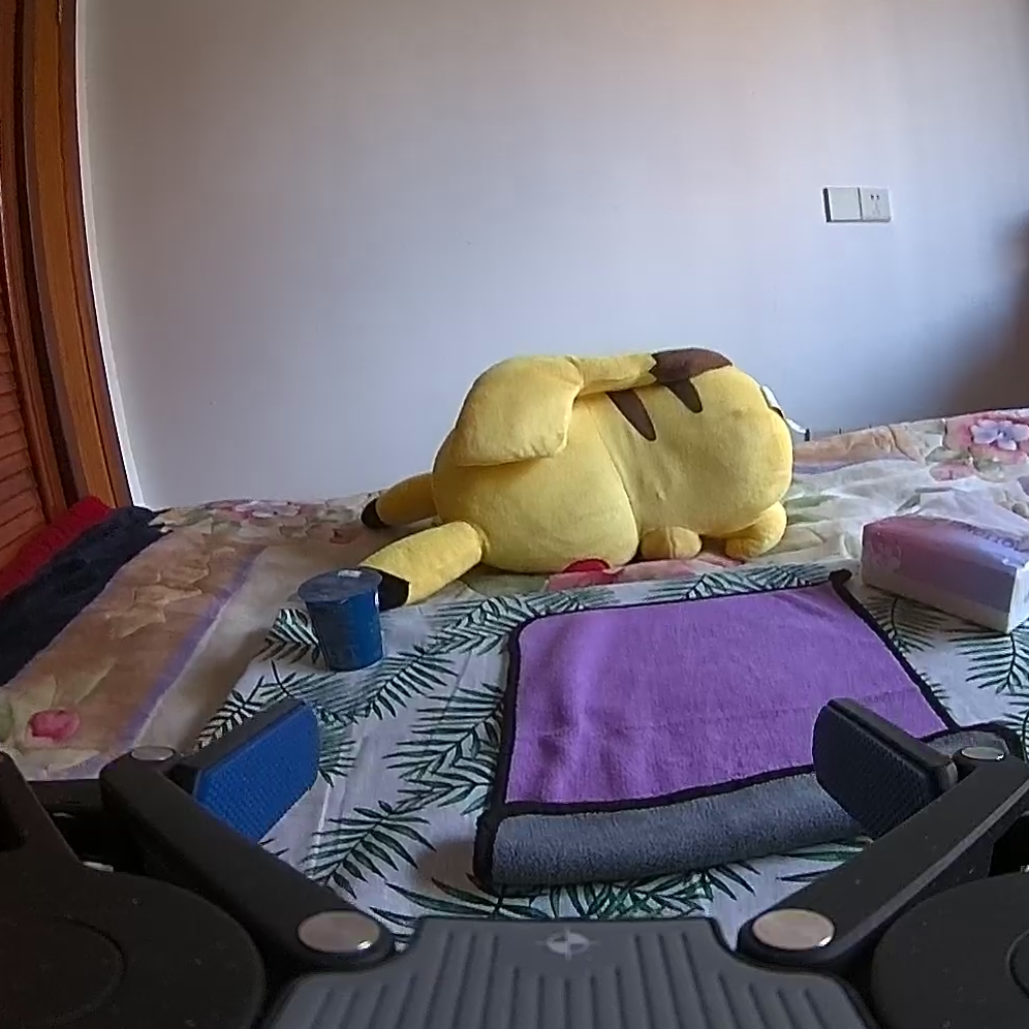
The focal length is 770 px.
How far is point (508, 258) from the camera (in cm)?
170.5
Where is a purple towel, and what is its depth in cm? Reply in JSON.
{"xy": [697, 691], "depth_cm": 50.9}
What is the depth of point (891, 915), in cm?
6.2
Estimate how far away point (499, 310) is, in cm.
174.3
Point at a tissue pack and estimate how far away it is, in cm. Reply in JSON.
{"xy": [958, 571], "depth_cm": 56.0}
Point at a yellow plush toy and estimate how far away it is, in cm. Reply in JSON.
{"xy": [617, 462], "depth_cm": 78.9}
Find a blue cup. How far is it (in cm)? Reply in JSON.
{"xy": [345, 619], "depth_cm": 57.1}
